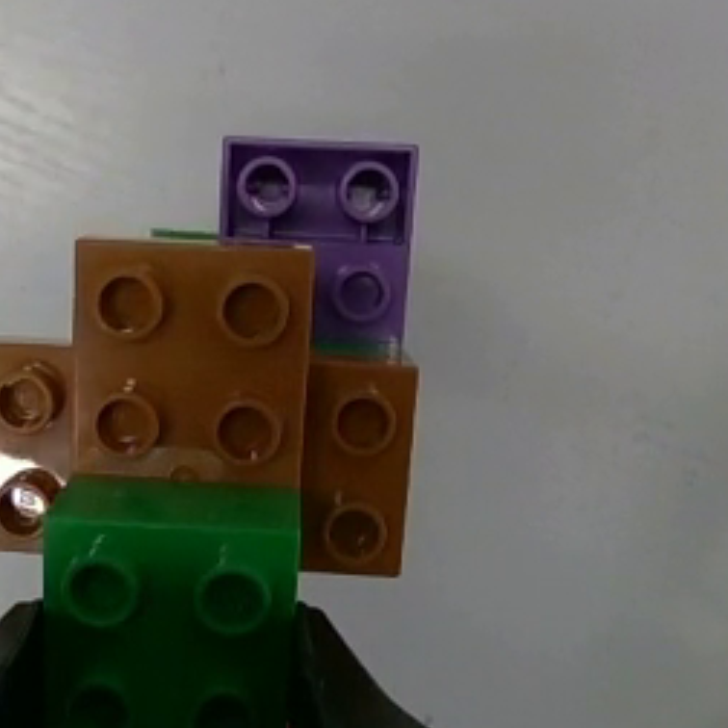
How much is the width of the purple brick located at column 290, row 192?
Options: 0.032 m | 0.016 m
0.016 m

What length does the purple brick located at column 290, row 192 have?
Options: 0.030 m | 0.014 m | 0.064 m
0.030 m

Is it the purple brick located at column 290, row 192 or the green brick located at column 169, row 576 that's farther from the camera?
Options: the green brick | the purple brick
the purple brick

